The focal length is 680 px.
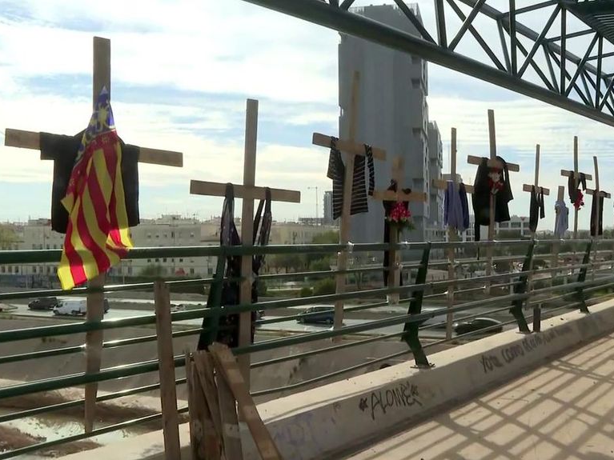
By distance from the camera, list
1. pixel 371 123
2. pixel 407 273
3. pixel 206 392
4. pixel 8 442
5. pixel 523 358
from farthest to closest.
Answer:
pixel 371 123, pixel 8 442, pixel 407 273, pixel 523 358, pixel 206 392

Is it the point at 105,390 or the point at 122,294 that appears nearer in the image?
the point at 122,294

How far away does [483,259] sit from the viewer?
294 inches

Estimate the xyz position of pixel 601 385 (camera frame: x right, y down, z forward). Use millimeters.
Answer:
(2920, 1540, 6573)

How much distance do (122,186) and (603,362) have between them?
19.9 feet

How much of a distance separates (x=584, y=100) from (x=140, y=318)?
992 centimetres

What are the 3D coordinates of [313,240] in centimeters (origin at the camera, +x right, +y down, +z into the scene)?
(15, 23, 1502)

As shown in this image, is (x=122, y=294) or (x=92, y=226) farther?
(x=122, y=294)

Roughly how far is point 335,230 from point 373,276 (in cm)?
225

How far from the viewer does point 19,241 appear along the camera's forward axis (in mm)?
8570

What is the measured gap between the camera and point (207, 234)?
20.5ft

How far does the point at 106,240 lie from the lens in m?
3.86

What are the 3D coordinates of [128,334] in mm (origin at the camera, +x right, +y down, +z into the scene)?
(-4345, 2558, 16762)

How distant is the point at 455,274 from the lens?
29.2 feet

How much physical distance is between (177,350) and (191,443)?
12737mm

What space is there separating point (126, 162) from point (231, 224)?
4.04 ft

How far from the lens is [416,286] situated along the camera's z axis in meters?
5.85

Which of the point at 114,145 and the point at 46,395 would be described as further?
the point at 46,395

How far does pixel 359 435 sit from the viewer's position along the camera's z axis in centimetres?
492

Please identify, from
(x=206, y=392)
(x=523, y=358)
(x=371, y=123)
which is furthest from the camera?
(x=371, y=123)

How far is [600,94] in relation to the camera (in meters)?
11.9

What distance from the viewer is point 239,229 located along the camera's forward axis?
6.07 metres

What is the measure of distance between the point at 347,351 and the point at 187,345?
962 centimetres
